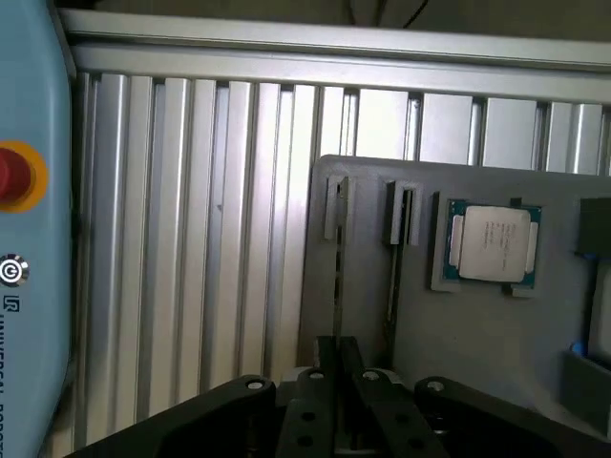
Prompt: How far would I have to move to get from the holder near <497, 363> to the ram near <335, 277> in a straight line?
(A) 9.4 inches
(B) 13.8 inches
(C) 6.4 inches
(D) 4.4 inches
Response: (D)

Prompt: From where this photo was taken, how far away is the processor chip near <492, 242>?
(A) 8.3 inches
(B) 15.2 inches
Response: (A)

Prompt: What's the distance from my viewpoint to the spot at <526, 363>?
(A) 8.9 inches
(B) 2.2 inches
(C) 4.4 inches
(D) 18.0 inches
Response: (A)

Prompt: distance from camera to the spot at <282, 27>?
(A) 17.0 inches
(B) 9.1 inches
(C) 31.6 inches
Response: (B)

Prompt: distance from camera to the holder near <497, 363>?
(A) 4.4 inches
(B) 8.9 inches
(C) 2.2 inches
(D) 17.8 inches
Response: (B)

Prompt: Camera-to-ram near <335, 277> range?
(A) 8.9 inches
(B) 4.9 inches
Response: (A)

